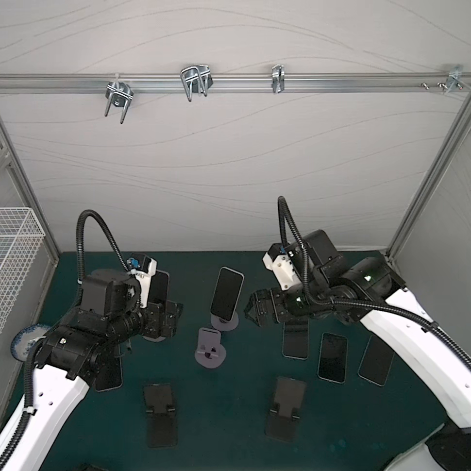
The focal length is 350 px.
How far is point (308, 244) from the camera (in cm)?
53.2
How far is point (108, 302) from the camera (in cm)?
51.8
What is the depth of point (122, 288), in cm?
53.6
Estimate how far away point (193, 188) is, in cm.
111.7
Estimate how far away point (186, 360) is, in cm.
97.7
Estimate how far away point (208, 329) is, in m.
0.913
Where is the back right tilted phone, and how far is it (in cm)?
(331, 365), 95.6 cm
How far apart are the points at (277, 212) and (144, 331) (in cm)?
30.9
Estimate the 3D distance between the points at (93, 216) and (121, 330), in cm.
18.4
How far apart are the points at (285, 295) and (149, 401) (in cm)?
41.5
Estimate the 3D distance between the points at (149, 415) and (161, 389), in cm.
8.9
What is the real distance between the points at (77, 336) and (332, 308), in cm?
36.0
